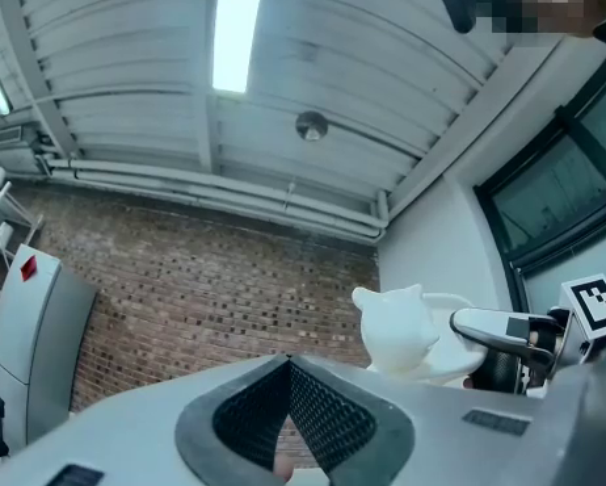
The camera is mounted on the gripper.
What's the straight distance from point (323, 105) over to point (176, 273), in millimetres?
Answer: 1704 millimetres
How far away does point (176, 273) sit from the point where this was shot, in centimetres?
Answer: 141.4 centimetres
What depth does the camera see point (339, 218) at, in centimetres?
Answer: 178.3 centimetres
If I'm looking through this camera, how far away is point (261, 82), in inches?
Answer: 44.5 inches
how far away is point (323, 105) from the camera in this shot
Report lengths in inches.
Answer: 50.1 inches
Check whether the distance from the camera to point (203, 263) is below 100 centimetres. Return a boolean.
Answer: false
